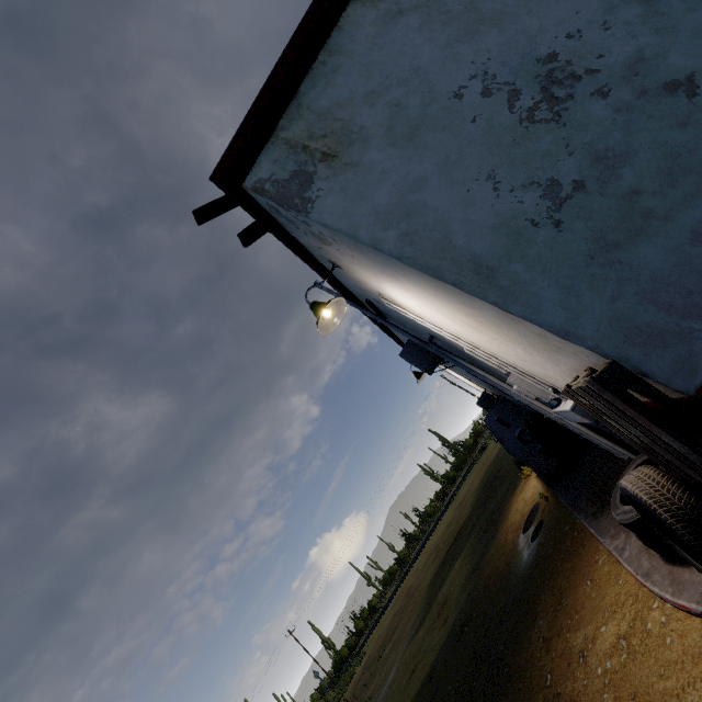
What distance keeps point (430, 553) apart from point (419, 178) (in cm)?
2695

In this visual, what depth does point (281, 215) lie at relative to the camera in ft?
9.93

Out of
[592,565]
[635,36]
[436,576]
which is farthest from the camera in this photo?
[436,576]

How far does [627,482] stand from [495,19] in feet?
10.1

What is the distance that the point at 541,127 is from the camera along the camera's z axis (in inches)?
82.6

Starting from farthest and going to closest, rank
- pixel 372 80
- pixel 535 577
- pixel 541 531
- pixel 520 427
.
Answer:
pixel 520 427 > pixel 541 531 > pixel 535 577 > pixel 372 80

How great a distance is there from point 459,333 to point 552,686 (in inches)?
129

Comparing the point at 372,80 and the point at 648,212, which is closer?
the point at 648,212

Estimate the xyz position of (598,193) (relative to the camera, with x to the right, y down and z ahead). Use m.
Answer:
(1.36, -0.86, 1.93)

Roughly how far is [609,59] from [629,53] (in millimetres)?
96

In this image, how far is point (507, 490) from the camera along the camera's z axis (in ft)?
36.5

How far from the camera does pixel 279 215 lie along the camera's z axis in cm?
308

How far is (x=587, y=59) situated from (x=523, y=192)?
875 millimetres

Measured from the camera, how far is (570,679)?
9.62 ft

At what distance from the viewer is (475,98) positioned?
2.28 m

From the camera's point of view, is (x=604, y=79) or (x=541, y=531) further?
(x=541, y=531)

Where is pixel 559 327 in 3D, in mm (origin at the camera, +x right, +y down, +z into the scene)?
(1117, -126, 1876)

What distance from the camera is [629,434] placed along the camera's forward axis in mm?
2139

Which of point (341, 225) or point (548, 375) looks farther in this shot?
point (548, 375)

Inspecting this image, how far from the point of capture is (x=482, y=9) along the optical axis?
2.38 meters

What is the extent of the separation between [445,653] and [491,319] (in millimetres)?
8662

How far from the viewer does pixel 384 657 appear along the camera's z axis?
17375 mm

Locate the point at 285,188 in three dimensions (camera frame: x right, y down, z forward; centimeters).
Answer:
(-50, -125, 269)
